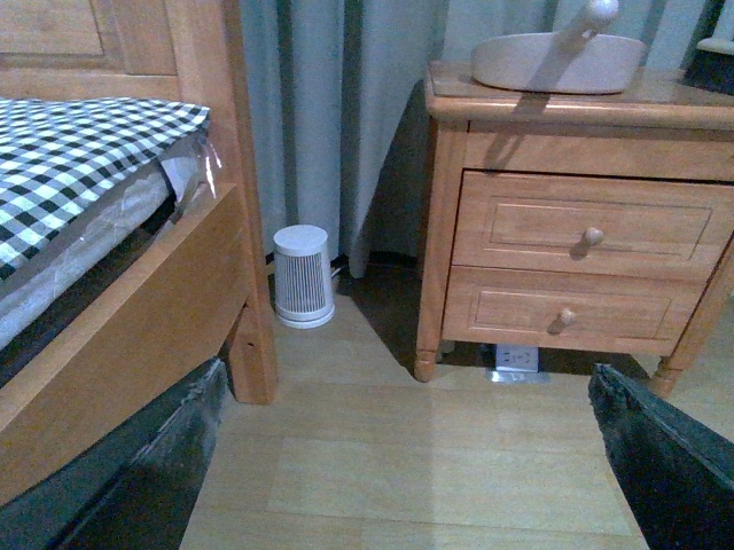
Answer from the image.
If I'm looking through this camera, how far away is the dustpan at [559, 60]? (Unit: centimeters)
approx. 56.2 centimeters
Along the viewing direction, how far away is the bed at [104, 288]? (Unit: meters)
approx. 0.347 meters
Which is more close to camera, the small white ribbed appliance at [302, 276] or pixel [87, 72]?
pixel [87, 72]
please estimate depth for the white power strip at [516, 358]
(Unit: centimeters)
approx. 88.0 centimeters
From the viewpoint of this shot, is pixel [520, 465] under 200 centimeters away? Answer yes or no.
yes
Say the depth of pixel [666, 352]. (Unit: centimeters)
approx. 74.5 centimeters
